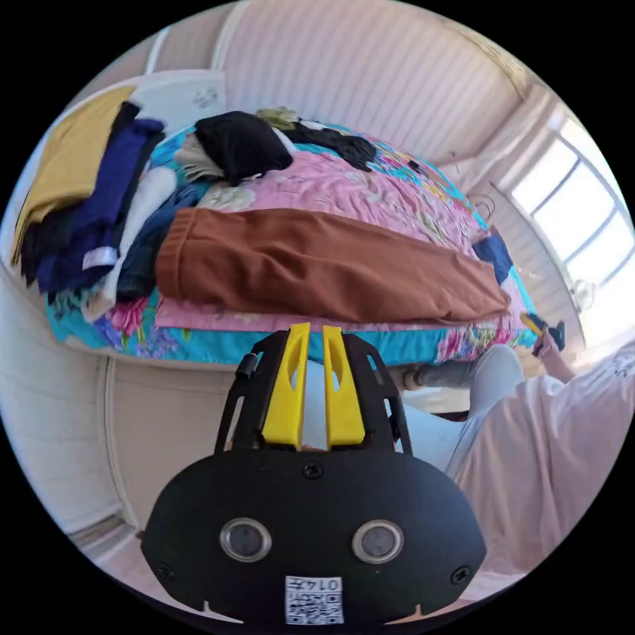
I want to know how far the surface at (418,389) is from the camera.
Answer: The depth is 101.1 cm.
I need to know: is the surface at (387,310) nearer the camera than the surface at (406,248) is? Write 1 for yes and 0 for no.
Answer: 1
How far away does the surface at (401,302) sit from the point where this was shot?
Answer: Looks like 36.5 cm.
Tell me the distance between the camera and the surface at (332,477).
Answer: Roughly 4.4 cm.
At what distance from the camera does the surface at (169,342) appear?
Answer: Looks like 29.8 cm.
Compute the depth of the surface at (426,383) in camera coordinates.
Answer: Close to 83.1 cm.
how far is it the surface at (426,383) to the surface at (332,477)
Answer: Roughly 99.4 cm in a straight line.
